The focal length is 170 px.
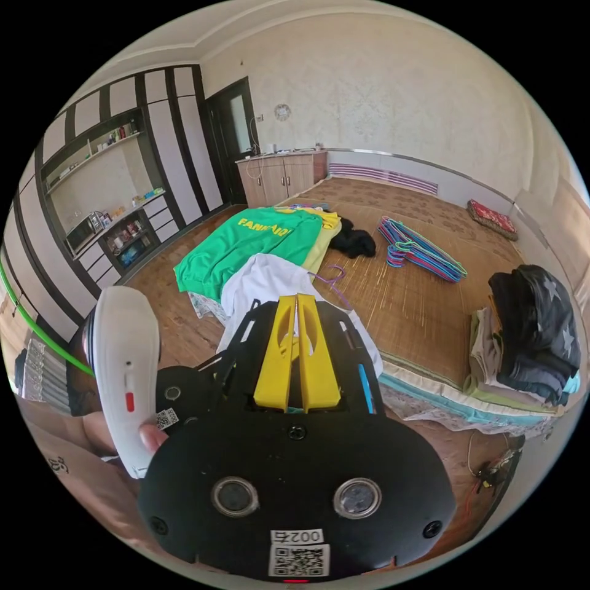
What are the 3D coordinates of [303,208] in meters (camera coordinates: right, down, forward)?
(0.042, -0.570, 1.030)

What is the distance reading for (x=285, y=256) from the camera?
694 millimetres

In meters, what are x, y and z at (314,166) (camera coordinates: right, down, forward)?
(0.218, -1.682, 1.844)

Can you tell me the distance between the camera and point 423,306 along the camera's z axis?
1.890 ft

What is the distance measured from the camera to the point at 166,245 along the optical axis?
265.6 centimetres

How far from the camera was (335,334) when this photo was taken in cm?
8.6

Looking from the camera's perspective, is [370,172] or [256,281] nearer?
[256,281]

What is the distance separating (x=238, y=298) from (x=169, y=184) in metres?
3.424

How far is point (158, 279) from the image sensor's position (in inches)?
78.06

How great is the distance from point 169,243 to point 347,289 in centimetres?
351.8

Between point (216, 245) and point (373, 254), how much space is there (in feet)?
2.642

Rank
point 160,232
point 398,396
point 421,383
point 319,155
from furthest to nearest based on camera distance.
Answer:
point 160,232
point 319,155
point 398,396
point 421,383

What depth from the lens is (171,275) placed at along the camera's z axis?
199.8cm

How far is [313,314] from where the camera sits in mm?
100

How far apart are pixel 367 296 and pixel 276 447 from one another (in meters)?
0.655

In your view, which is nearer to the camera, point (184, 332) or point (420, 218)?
point (420, 218)

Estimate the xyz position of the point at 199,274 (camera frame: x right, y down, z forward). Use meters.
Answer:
(-0.454, -0.104, 0.718)

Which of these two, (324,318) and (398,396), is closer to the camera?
(324,318)

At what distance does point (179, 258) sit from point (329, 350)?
2.944m

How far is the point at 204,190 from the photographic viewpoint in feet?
9.551

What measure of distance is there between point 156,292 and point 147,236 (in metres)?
1.499

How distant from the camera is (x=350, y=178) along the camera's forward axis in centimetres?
203.9

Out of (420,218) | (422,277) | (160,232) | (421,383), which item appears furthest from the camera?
(160,232)
